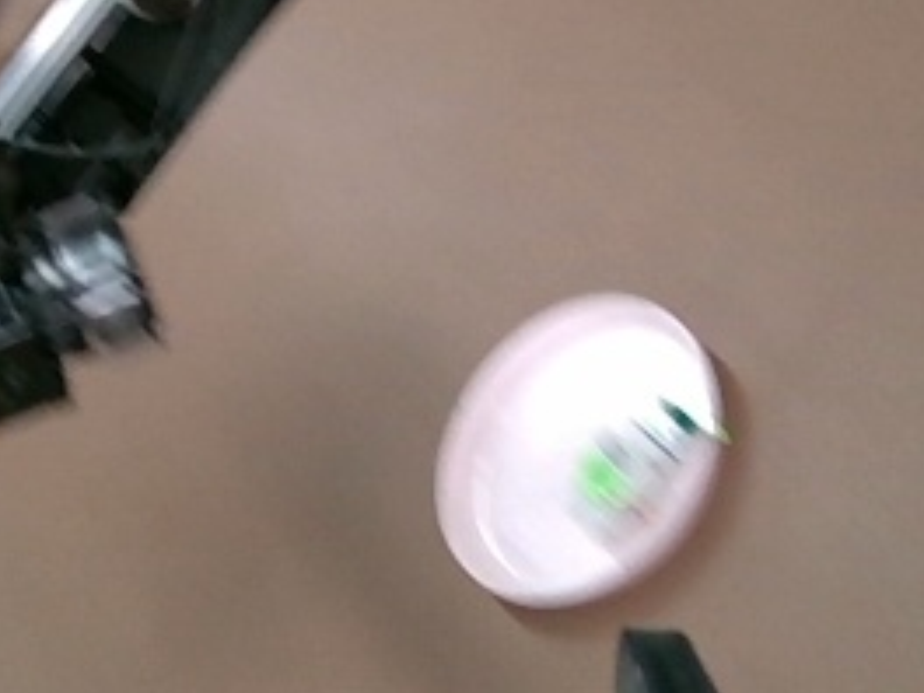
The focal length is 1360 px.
Not the length, the width: how wide is the pink plate?
A) 38.0 cm B) 12.2 cm C) 17.8 cm D) 26.0 cm
C)

From where this photo was taken, how far away is the pink plate?
A) 79.0 cm B) 36.6 cm
A)

